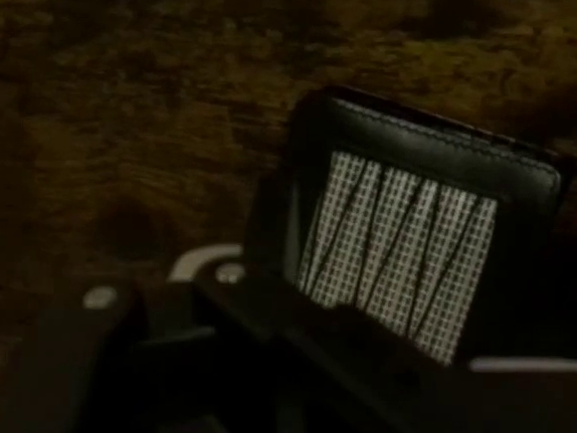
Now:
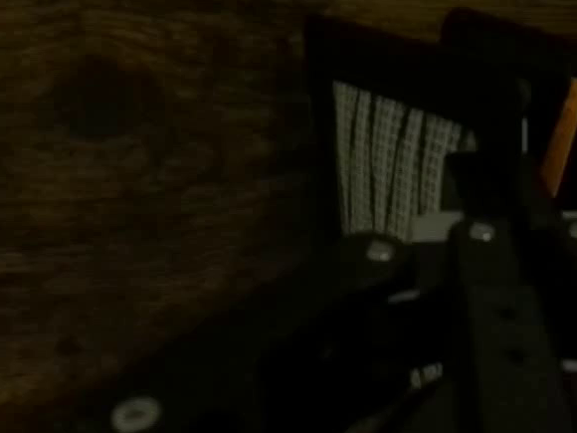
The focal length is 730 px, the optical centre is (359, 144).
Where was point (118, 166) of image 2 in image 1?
[143, 283]
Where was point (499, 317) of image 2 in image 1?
on the gripper
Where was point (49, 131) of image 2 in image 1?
[95, 250]
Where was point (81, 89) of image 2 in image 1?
[117, 221]
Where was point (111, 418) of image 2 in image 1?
on the gripper
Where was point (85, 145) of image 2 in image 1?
[119, 263]
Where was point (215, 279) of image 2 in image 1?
hidden
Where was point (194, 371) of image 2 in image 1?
on the gripper
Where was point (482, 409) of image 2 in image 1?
on the gripper
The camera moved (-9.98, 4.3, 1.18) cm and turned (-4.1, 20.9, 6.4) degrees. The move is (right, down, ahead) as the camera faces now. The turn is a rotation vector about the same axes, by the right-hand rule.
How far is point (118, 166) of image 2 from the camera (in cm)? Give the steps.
In image 1: (143, 283)
Lens distortion: small
With the camera's turn undone = (143, 283) rotated by (4.1, -20.9, -6.4) degrees = (-173, 295)
Disparity in x = -173 - 118 = -291 px
Pixels from centre = -173 - 359 = -532 px
Depth = (focal length · move right - pixels from centre · move ahead) / disparity = (730 · (-9.98) - (-532) · 1.18) / (-291) = (-7285.4 - (-627.76)) / (-291) = -6657.64 / (-291) = 22.9 cm
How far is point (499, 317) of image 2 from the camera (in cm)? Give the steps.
In image 1: it moves with the camera, so can't triangulate
Depth ≈ 9.4 cm
